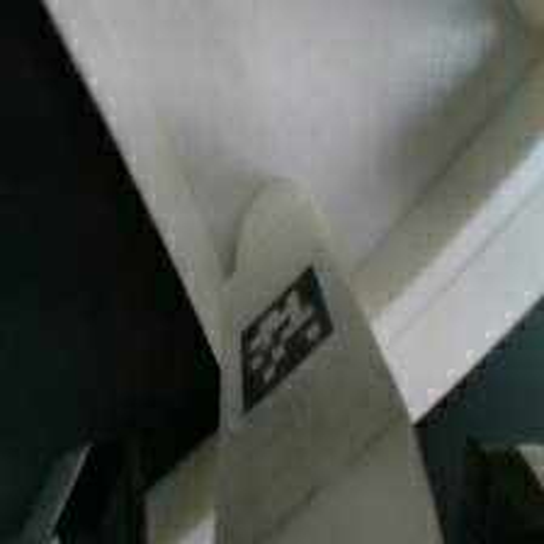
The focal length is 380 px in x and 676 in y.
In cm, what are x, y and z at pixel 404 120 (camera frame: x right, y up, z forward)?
(4.6, 3.0, 13.9)

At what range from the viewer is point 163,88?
0.417 feet

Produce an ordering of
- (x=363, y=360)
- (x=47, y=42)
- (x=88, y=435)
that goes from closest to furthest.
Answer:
(x=363, y=360), (x=47, y=42), (x=88, y=435)

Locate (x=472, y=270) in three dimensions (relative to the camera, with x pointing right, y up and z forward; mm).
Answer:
(63, -1, 124)

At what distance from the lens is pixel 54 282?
0.14 m

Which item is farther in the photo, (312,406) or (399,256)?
(399,256)

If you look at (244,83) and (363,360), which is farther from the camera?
(244,83)

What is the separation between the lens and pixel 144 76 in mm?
126

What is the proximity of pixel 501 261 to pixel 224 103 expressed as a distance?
0.314 feet

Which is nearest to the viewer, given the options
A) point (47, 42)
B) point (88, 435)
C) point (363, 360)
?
point (363, 360)

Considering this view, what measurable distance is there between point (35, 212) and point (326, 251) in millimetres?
103

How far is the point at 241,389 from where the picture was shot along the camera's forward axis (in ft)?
0.27

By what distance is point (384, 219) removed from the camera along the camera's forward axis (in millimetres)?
145

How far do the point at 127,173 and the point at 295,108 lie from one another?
6.0cm

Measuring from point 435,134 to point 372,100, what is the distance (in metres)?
0.03

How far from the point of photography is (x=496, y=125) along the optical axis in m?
0.14

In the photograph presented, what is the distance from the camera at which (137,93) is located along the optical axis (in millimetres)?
117

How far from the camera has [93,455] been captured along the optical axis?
77 millimetres

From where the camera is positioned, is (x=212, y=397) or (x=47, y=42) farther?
(x=212, y=397)

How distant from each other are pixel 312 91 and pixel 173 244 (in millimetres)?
57

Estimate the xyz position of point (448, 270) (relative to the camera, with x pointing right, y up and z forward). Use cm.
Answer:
(5.5, -0.1, 12.4)

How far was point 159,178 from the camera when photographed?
0.362 ft
